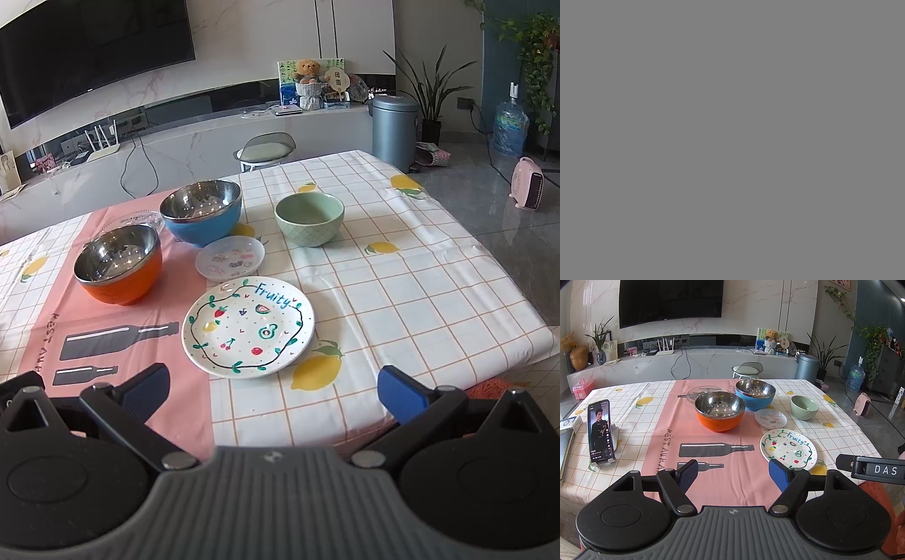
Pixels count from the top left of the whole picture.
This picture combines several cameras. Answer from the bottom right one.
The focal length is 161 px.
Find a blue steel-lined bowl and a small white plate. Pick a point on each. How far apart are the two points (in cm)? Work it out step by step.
Blue steel-lined bowl: pixel (755, 397), depth: about 42.8 cm
Small white plate: pixel (770, 418), depth: about 45.9 cm
Offset across the image: about 7.5 cm
Depth offset = 45.9 - 42.8 = 3.1 cm
Straight-line distance = sqrt(offset across the image^2 + depth offset^2) = sqrt(7.5^2 + 3.1^2) = 8.1 cm
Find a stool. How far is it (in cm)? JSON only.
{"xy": [747, 369], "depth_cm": 133.0}
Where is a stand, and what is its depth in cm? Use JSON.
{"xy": [615, 437], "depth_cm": 34.1}
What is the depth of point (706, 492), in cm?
26.6
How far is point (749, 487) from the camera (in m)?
0.28
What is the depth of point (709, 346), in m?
1.65
